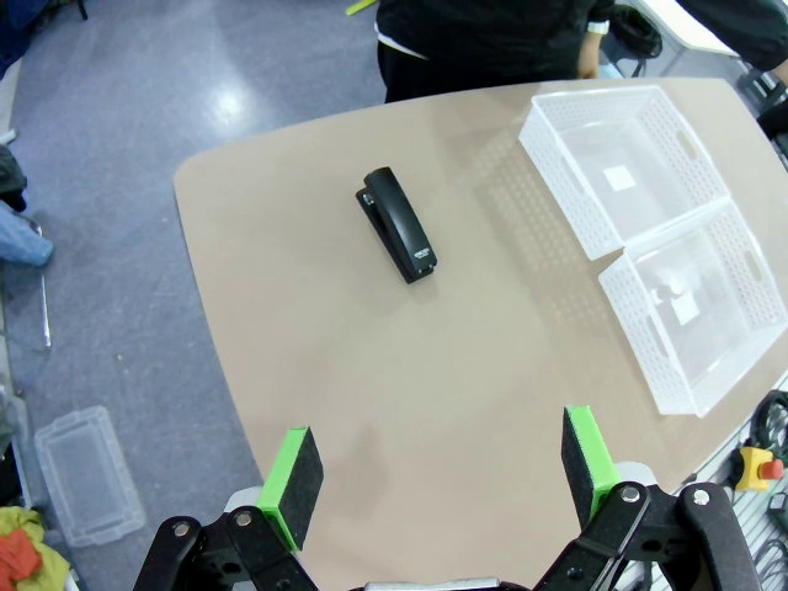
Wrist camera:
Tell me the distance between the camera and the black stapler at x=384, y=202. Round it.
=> 44 centimeters.
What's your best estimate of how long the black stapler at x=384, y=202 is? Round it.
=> 12 centimeters.
